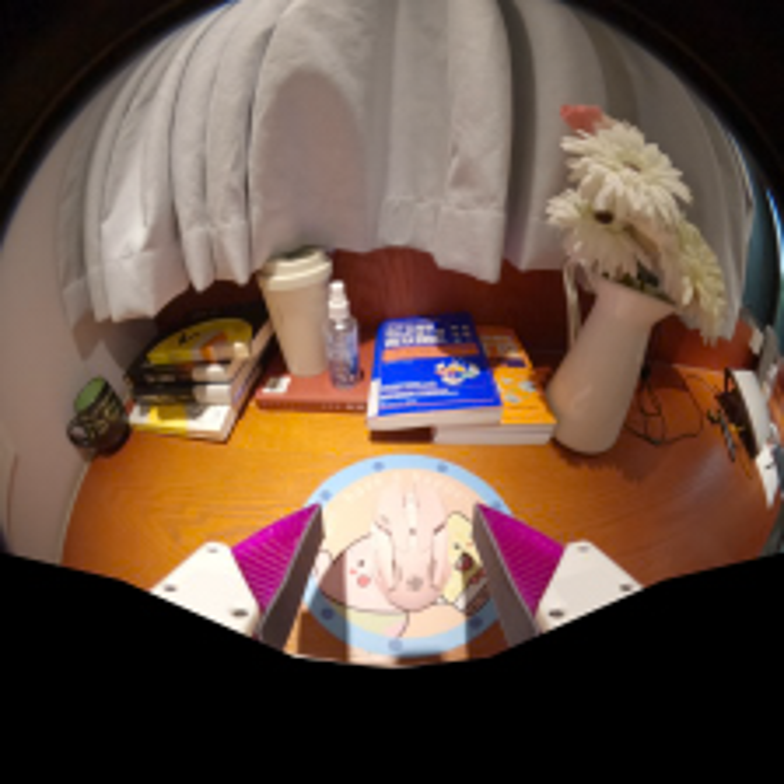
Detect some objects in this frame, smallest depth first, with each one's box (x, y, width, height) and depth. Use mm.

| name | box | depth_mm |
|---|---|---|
| white artificial flower | [546, 189, 102, 91] | 180 |
| round blue placemat | [304, 455, 207, 203] | 204 |
| pink rabbit figurine | [371, 486, 81, 126] | 235 |
| white flower vase | [546, 276, 130, 179] | 296 |
| beige coffee cup | [256, 248, 76, 130] | 312 |
| orange book | [434, 326, 122, 118] | 329 |
| clear spray bottle | [326, 280, 34, 108] | 333 |
| black book | [122, 301, 151, 87] | 349 |
| black book | [130, 354, 136, 52] | 350 |
| blue book | [368, 312, 132, 118] | 368 |
| red book | [256, 336, 118, 77] | 390 |

